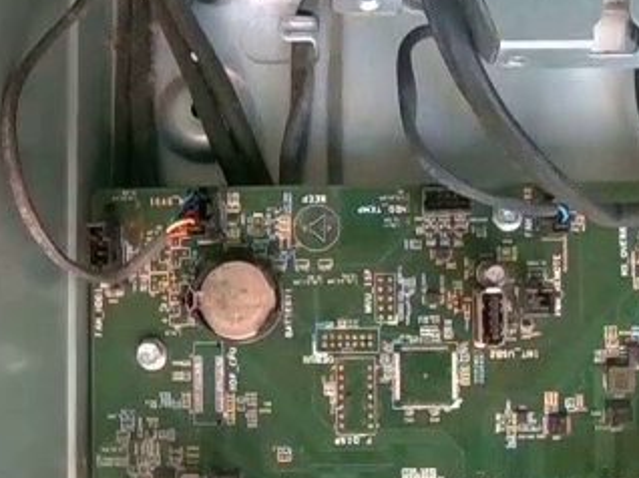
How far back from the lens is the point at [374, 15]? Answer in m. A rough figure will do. 0.23
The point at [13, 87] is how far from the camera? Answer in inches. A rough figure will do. 7
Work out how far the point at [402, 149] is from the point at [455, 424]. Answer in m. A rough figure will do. 0.08
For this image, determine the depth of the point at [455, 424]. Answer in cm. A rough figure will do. 20
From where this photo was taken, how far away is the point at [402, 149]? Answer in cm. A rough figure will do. 23
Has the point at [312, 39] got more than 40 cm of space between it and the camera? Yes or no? No.
